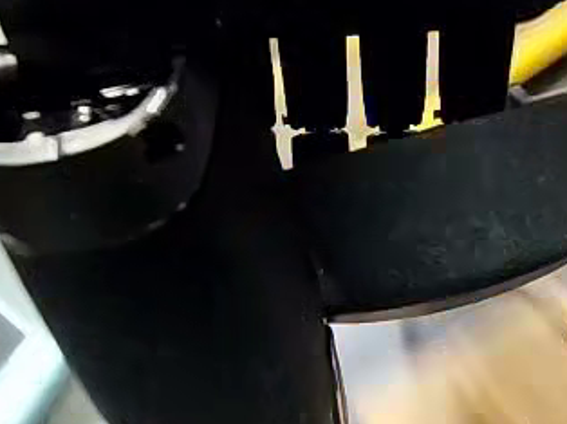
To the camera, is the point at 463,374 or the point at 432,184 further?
the point at 463,374

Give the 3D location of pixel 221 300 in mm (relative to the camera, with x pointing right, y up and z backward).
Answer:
(-8, -12, -75)

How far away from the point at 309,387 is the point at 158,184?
0.04 m

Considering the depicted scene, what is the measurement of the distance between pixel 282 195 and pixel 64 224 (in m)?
0.03

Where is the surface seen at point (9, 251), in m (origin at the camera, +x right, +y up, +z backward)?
(-0.035, -0.005, -0.074)

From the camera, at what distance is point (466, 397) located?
13.99 inches

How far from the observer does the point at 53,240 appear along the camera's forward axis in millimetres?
71

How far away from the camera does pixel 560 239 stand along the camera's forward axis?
0.08 metres

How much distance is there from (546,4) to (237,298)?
0.06m

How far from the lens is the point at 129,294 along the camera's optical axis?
7.4 cm

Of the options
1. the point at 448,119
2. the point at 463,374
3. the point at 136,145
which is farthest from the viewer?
the point at 463,374

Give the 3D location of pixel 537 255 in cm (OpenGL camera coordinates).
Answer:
(3.8, -0.7, -8.1)

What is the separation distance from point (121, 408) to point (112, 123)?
0.146 feet

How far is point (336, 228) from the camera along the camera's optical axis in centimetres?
8.1

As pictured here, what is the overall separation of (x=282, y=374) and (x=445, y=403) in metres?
0.32

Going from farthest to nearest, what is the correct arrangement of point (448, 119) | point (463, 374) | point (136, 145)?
1. point (463, 374)
2. point (448, 119)
3. point (136, 145)

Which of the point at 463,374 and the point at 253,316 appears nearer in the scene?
the point at 253,316

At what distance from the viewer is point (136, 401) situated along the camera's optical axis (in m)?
0.08

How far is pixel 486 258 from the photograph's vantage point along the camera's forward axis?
80 millimetres

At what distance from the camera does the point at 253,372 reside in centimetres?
8.1

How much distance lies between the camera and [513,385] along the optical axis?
1.119 ft

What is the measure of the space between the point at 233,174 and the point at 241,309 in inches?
0.74

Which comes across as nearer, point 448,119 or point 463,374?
point 448,119
